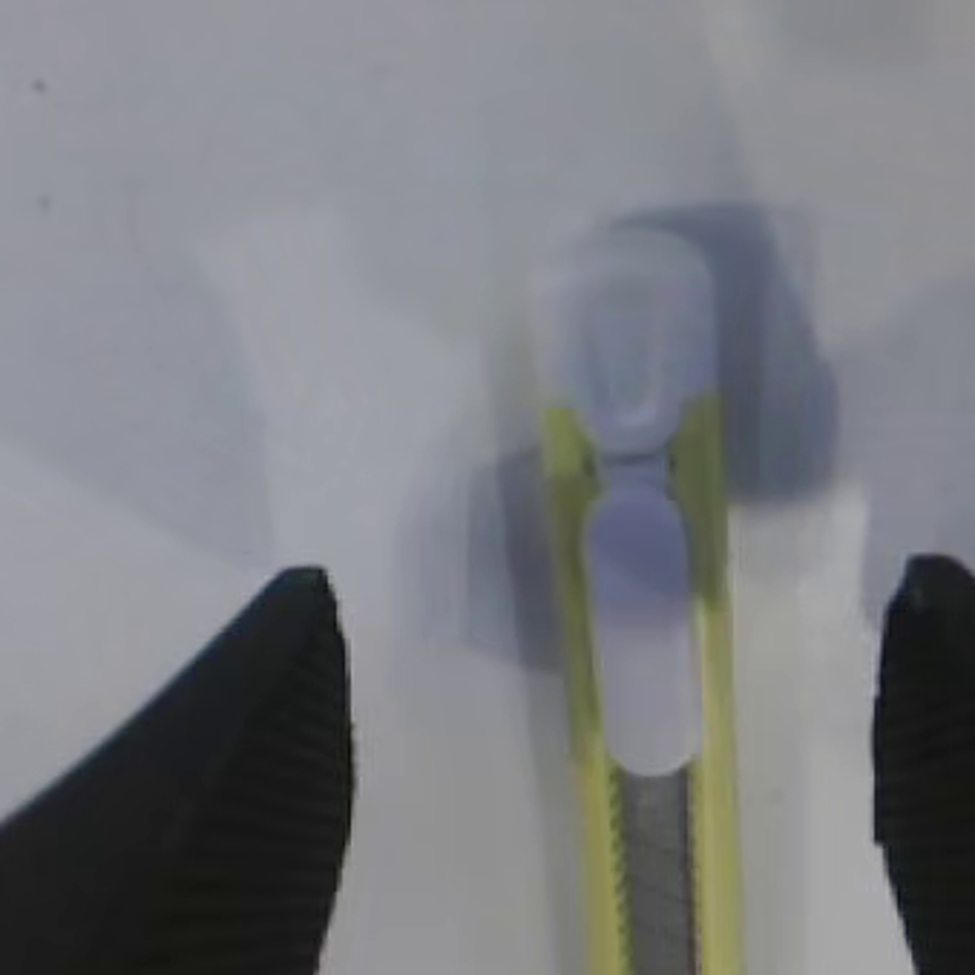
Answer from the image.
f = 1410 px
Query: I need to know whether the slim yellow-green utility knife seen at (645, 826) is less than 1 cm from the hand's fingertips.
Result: no
